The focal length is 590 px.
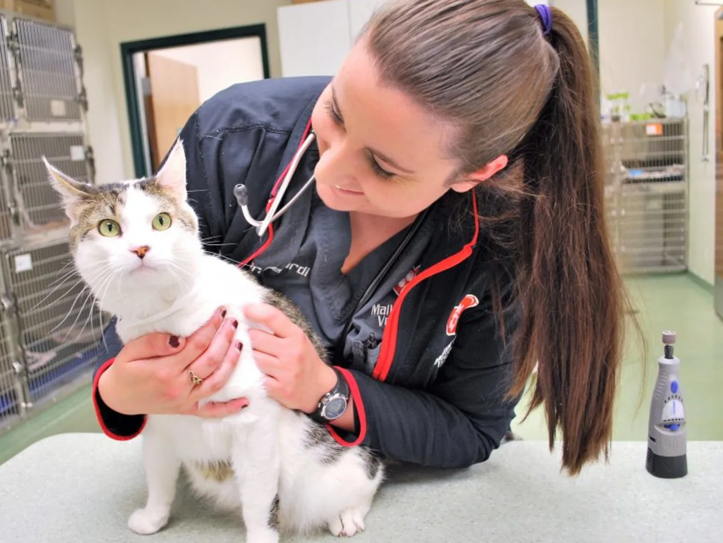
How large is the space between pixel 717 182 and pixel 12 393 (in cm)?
420

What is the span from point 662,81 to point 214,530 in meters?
4.70

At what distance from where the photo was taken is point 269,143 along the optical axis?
1.02 metres

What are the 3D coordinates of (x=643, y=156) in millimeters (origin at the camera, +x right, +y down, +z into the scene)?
(2105, -859, 4461)

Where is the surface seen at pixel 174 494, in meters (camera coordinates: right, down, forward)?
(-0.32, 0.38, 1.00)

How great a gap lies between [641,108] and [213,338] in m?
4.55

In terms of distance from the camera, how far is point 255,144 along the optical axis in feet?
3.35

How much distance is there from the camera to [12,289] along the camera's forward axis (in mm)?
2718

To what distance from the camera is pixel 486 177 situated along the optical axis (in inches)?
34.7

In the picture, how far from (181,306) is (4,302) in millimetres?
2339

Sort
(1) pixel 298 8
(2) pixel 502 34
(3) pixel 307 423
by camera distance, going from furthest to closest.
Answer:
1. (1) pixel 298 8
2. (3) pixel 307 423
3. (2) pixel 502 34

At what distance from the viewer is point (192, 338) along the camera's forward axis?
81 cm

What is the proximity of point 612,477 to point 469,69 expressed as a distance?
766mm

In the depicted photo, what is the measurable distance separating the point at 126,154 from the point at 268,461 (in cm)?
401

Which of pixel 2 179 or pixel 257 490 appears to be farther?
pixel 2 179

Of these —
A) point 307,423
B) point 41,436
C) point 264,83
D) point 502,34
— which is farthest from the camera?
point 41,436

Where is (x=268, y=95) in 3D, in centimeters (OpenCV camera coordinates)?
(-17, -31, 105)

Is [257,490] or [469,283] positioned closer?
[257,490]

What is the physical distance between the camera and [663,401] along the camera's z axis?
104 cm

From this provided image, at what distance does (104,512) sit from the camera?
99 centimetres

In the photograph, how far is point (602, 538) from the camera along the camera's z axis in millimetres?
893

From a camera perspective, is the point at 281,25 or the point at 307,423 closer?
the point at 307,423

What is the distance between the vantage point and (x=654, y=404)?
1.06 meters
